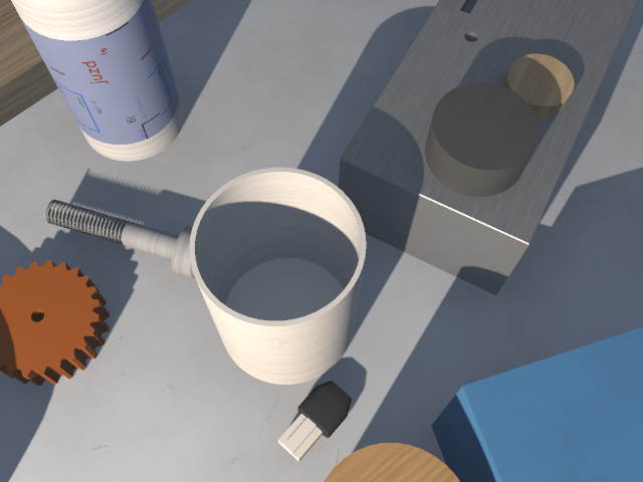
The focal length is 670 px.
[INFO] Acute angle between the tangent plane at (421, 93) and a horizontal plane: 0°
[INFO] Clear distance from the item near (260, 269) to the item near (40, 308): 5.0 cm
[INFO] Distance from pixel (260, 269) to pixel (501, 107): 13.0 cm
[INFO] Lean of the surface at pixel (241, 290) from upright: 90°
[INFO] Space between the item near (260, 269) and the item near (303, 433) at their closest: 0.5 cm
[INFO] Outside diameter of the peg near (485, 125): 4.2 cm
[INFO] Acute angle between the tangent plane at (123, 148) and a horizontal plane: 89°
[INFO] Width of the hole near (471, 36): 0.6 cm
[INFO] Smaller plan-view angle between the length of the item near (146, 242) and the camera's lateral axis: 17°
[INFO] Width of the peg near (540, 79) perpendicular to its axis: 2.9 cm
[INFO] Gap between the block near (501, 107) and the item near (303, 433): 7.4 cm
